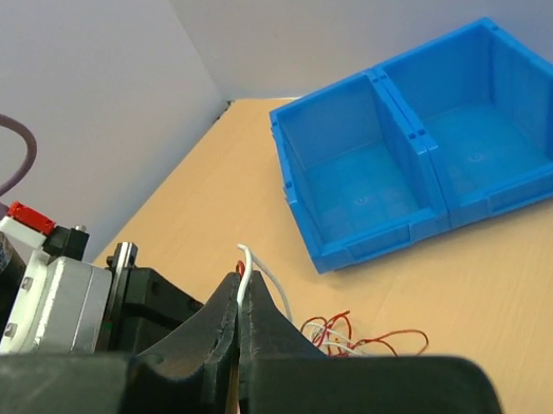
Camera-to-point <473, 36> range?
Maybe 55.0 centimetres.
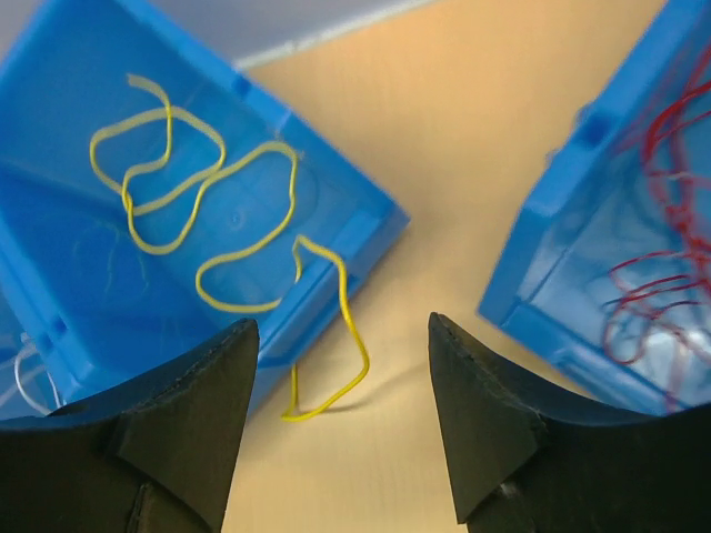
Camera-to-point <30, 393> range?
Maybe 33.7 centimetres.
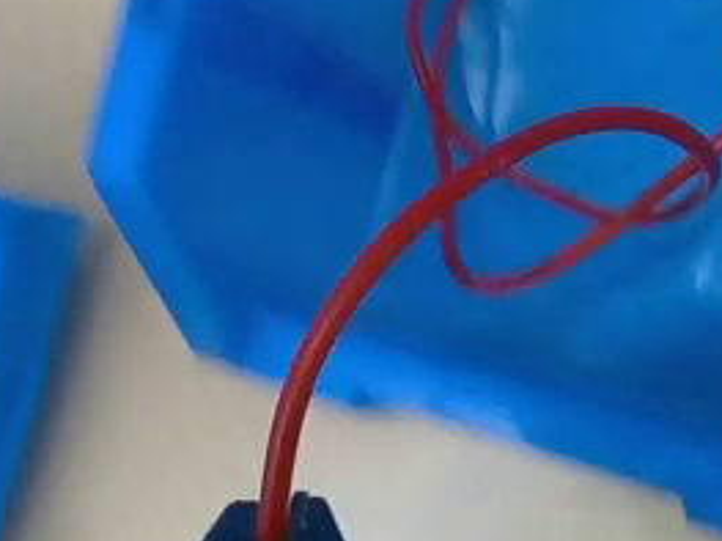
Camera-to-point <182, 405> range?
Maybe 30.0 centimetres.
